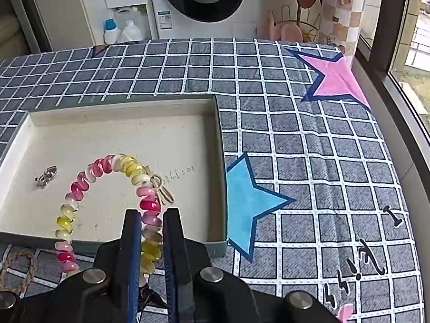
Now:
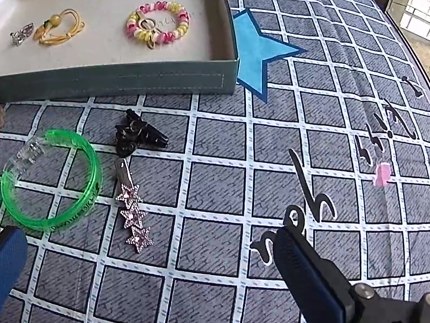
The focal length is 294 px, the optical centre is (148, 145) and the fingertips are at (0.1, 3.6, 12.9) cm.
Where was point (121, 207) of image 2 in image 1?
out of view
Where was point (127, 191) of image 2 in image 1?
out of view
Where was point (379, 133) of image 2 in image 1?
[348, 277]
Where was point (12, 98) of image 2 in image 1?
[41, 247]
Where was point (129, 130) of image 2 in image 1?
[139, 295]
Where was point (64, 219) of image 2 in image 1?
out of view
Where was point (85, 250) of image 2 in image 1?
out of view
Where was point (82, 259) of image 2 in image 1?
out of view
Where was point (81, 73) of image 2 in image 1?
[99, 244]
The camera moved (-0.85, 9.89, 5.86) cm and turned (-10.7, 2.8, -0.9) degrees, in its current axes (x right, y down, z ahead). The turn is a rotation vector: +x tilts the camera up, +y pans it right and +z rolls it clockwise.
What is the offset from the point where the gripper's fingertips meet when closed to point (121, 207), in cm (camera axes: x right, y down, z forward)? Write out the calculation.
Same point in image 1: out of view, so can't triangulate
Estimated depth ~ 18.9 cm
Right of the camera = (x - centre x) * depth / focal length = (121 - 148) * 18.9 / 294 = -1.7 cm
Down from the camera = (y - centre y) * depth / focal length = (207 - 145) * 18.9 / 294 = 4.0 cm
Offset = (right, down, depth) - fingertips = (-1.7, 4.0, 18.9) - (0.1, 3.6, 12.9) = (-1.8, 0.4, 6.0) cm
If I closed now, would that point be between the fingertips? no
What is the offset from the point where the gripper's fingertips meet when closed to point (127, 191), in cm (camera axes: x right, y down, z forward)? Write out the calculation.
Same point in image 1: out of view, so can't triangulate
Estimated depth ~ 18.5 cm
Right of the camera = (x - centre x) * depth / focal length = (127 - 148) * 18.5 / 294 = -1.3 cm
Down from the camera = (y - centre y) * depth / focal length = (191 - 145) * 18.5 / 294 = 2.9 cm
Offset = (right, down, depth) - fingertips = (-1.3, 2.9, 18.5) - (0.1, 3.6, 12.9) = (-1.4, -0.7, 5.6) cm
If I closed now, would that point be between the fingertips? no
